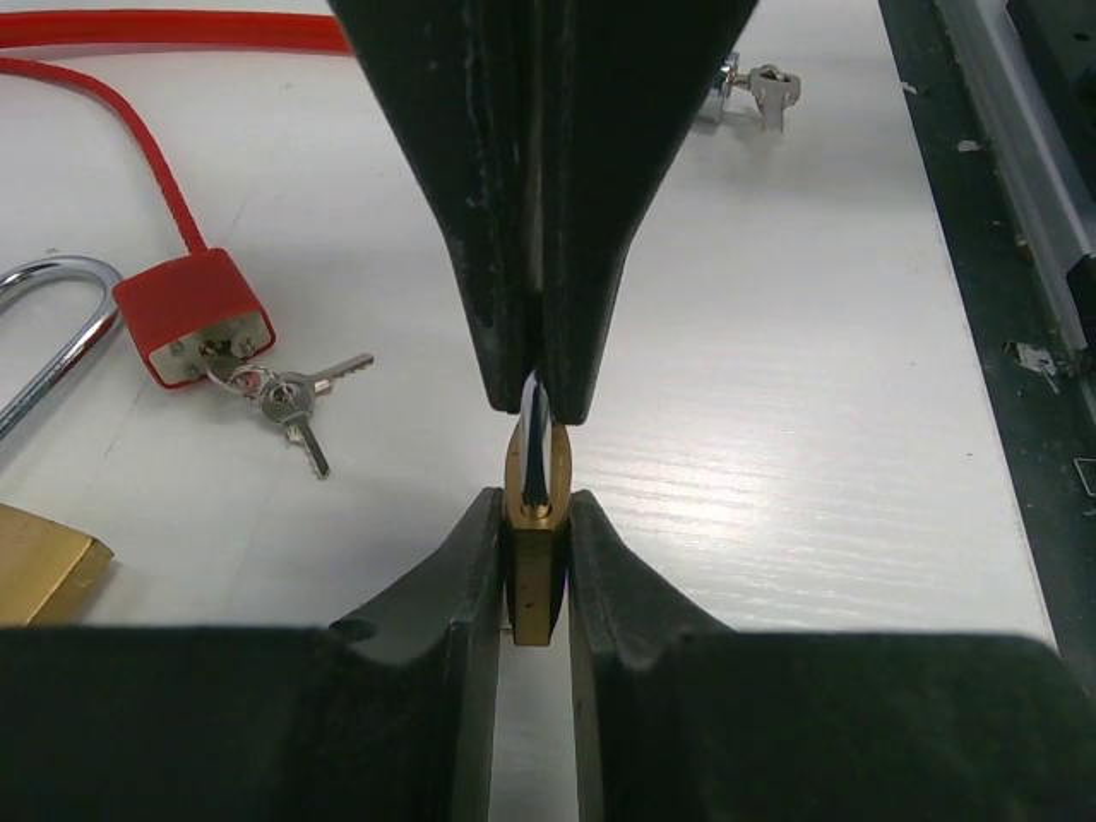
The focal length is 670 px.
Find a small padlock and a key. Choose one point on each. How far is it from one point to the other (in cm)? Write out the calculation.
Small padlock: pixel (192, 303), depth ≈ 17.9 cm
Key: pixel (286, 403), depth ≈ 18.1 cm
Offset in the image plane ≈ 3.7 cm
Depth offset = 18.1 − 17.9 = 0.2 cm
Total distance = √(offset in the image plane² + depth offset²) = √(3.7² + 0.2²) = 3.7 cm
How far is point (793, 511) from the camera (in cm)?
16.8
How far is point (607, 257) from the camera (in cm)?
7.5
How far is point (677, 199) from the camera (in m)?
0.23
